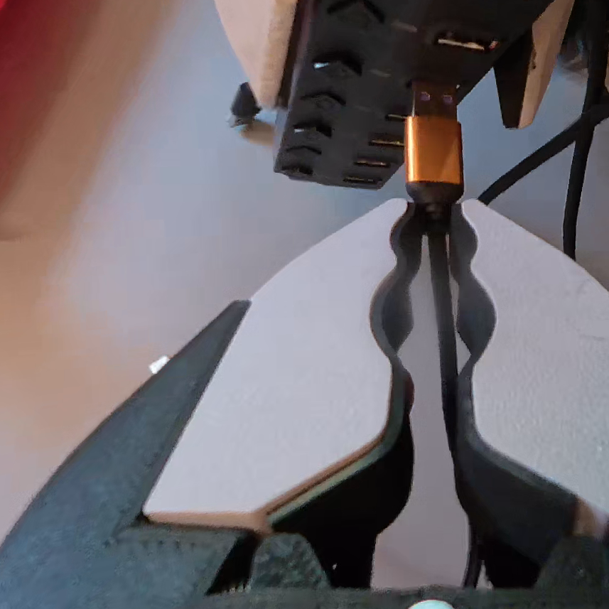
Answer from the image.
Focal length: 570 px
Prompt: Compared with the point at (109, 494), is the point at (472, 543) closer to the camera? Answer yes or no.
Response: No.

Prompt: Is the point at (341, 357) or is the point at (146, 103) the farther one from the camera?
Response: The point at (146, 103).

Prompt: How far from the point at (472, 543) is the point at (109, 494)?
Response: 8.1 inches.

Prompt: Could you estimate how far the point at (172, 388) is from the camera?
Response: 3.4 inches.

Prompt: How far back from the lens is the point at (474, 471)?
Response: 2.8 inches.

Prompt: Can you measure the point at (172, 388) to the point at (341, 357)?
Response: 0.9 inches.

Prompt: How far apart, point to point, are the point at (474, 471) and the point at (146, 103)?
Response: 10.5 inches.

